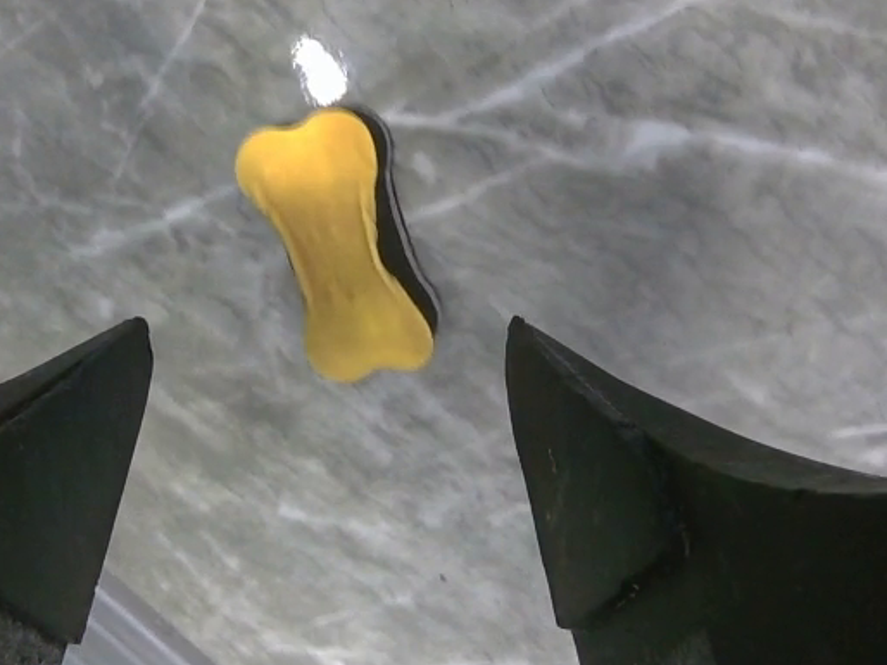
the eraser from gripper fingertips:
3.5 cm
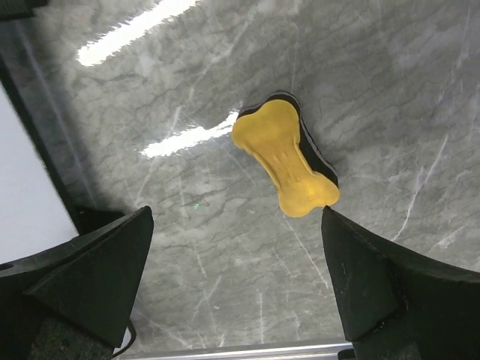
the dark underside at (317, 160) from gripper fingertips:
5.9 cm
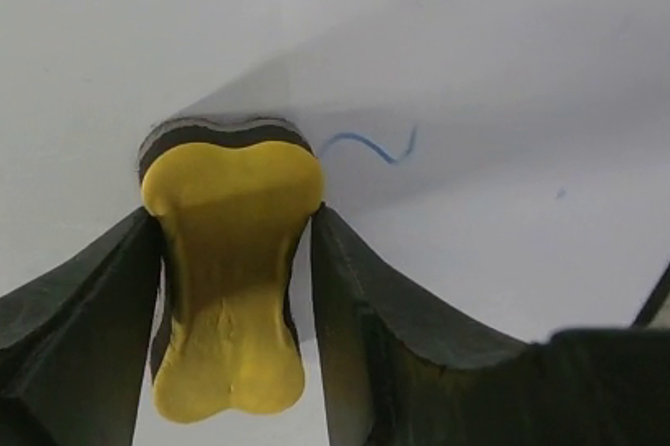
the yellow bone-shaped eraser from gripper fingertips:
1.5 cm
